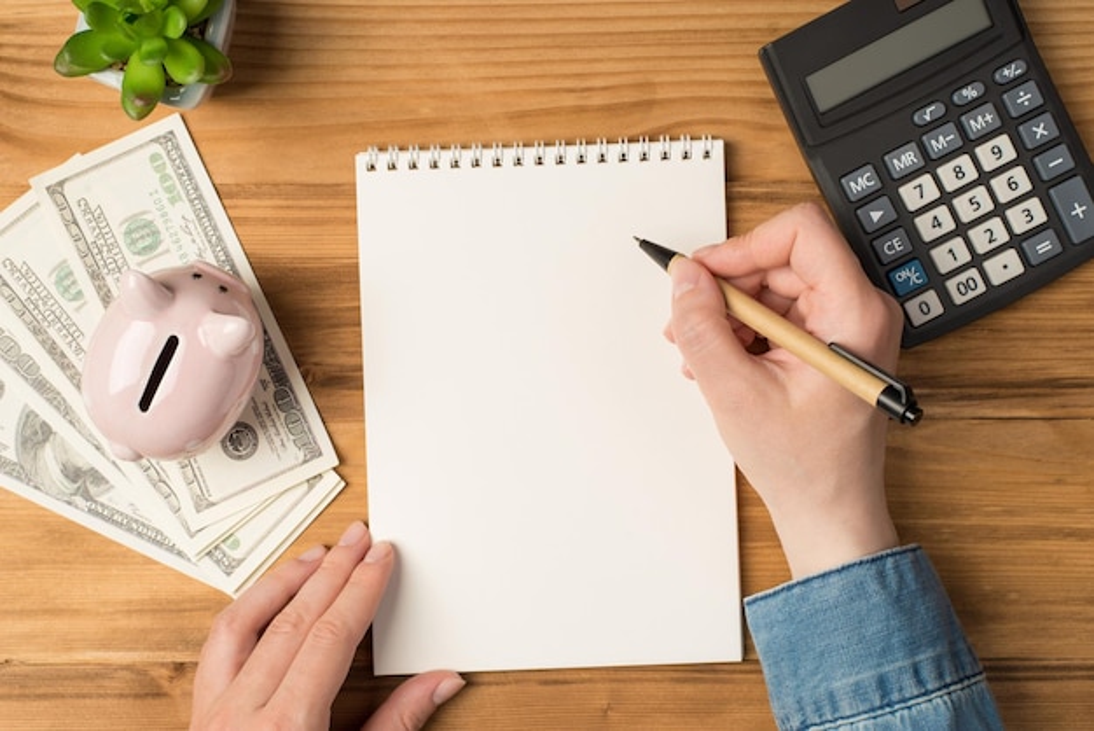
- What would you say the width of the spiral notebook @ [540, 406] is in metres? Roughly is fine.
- ~0.14 m
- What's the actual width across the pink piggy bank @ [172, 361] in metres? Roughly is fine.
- ~0.06 m
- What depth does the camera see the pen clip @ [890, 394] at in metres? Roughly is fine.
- ~0.59 m
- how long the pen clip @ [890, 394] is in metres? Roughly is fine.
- ~0.04 m
